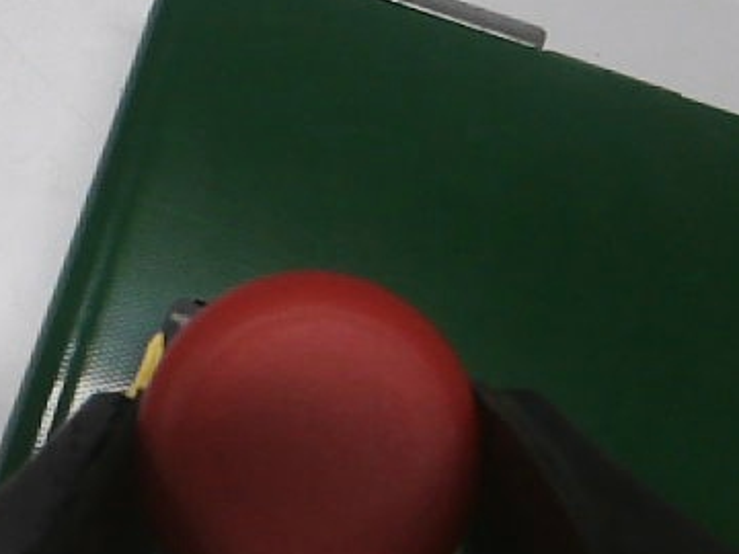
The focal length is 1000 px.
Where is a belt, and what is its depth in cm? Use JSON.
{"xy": [633, 296], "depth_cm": 20.1}
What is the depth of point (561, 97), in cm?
20.8
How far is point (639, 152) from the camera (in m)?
0.208
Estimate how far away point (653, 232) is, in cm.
20.5
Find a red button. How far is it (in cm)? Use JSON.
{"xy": [308, 477], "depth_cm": 10.9}
